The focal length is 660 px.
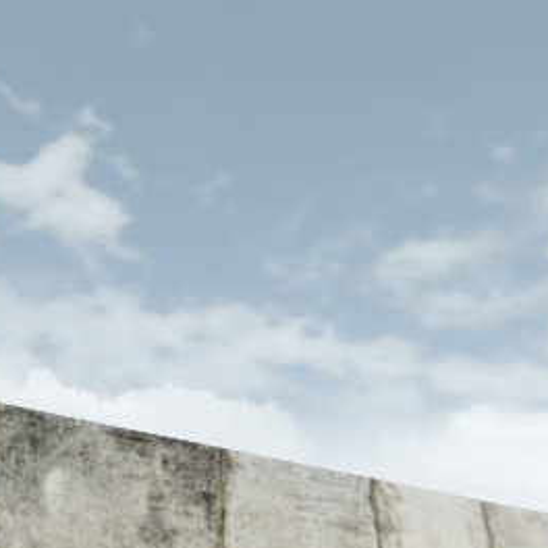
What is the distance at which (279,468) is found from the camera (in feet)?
11.8

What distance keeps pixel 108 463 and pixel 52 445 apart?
285mm

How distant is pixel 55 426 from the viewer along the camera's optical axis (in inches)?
107

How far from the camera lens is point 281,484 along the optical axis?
3.58 metres

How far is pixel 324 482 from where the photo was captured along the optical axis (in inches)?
151

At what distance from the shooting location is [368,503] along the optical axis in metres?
4.04

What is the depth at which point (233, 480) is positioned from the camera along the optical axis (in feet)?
11.0

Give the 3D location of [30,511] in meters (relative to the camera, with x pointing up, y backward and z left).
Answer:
(-0.95, -2.51, 0.98)

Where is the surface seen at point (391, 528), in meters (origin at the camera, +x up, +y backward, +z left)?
(-1.53, -4.11, -0.65)

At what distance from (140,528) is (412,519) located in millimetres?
2045

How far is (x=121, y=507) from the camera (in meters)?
2.82

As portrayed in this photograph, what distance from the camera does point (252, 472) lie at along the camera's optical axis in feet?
11.3

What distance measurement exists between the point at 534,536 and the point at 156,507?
3.46m

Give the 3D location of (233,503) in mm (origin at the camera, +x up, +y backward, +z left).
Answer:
(-1147, -3294, 230)

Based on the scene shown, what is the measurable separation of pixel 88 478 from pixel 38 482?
0.77 ft

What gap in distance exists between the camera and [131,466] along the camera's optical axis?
2.93m
